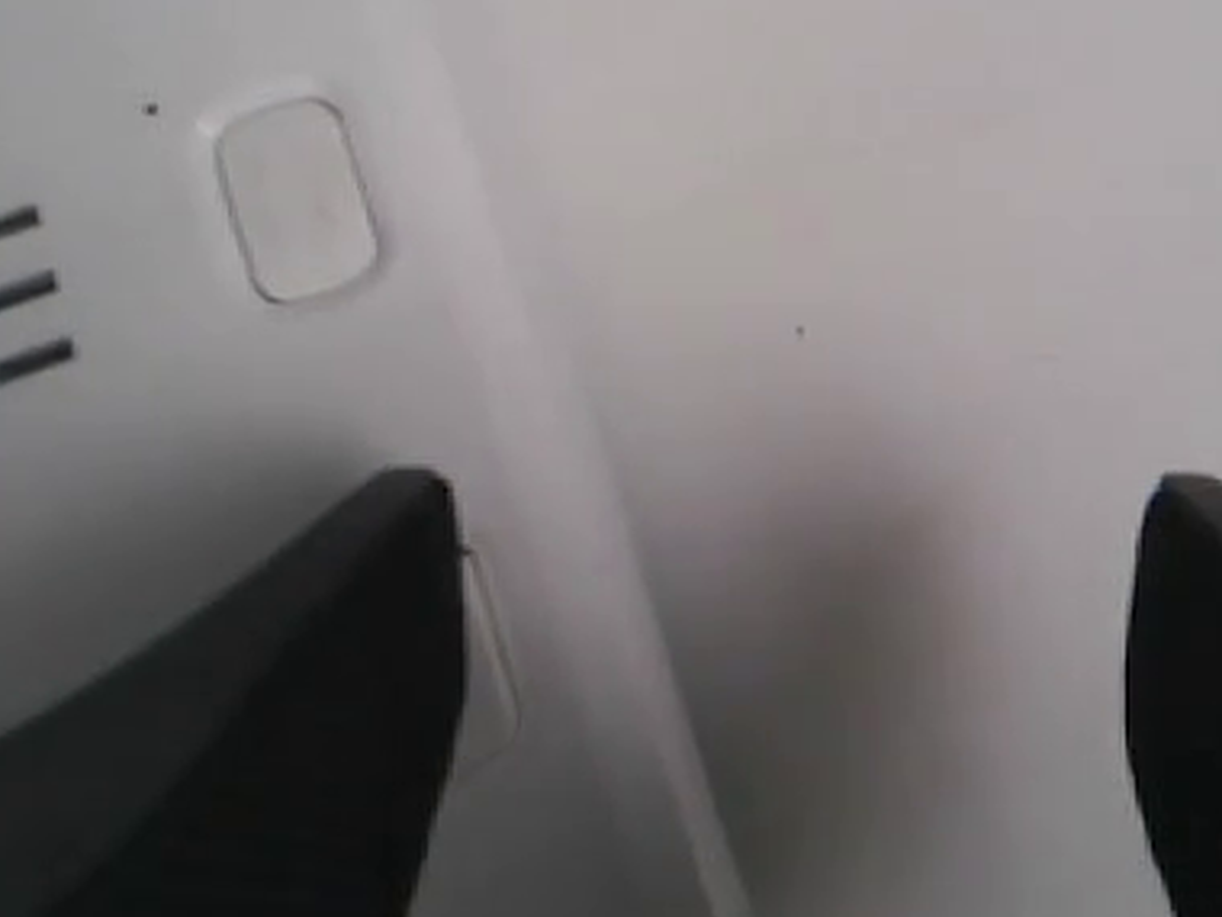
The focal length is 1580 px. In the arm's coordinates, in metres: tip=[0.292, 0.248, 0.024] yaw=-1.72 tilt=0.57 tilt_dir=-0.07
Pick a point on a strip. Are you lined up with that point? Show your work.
Strip: at (1, 230)
Spot straight below the gripper: (801, 647)
Error right in the image ~ -0.070 m
Error up in the image ~ 0.036 m
Image right, in the arm's axes = (cos(yaw), sin(yaw)) = (cos(-1.72), sin(-1.72)) = (-0.149, -0.989)
Image up, in the arm's axes = (-sin(yaw), cos(yaw)) = (0.989, -0.149)
Move = error right * image right + error up * image up = -0.070 * (-0.149, -0.989) + 0.036 * (0.989, -0.149) = (0.046, 0.064) m
Target = tip + move = (0.292, 0.248) + (0.046, 0.064) = (0.338, 0.312) m
Length of the move = sqrt(0.046**2 + 0.064**2) = 0.079 m
Lined up (within 0.02 m)? 0.079 >= 0.02, so no
